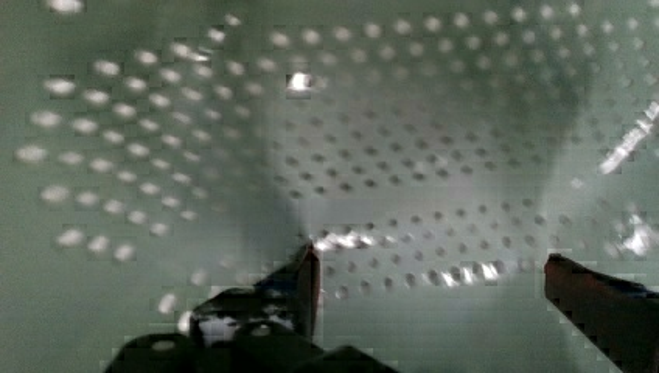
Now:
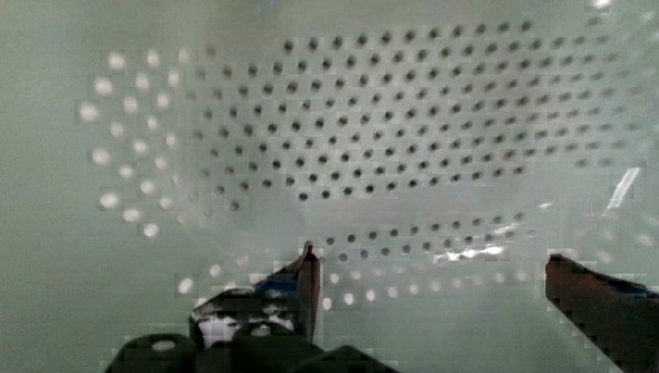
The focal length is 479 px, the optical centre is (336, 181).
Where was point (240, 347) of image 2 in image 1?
on the gripper
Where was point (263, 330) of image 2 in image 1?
on the gripper
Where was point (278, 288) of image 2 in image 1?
on the gripper
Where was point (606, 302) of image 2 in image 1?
on the gripper
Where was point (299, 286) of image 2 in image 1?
on the gripper
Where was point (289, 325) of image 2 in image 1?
on the gripper
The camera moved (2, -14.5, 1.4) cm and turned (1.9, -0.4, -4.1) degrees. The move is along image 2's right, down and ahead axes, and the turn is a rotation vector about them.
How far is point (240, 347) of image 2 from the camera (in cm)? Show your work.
In image 1: it moves with the camera, so can't triangulate
Depth ~ 10.1 cm
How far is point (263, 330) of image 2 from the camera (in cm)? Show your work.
In image 1: it moves with the camera, so can't triangulate
Depth ~ 10.2 cm
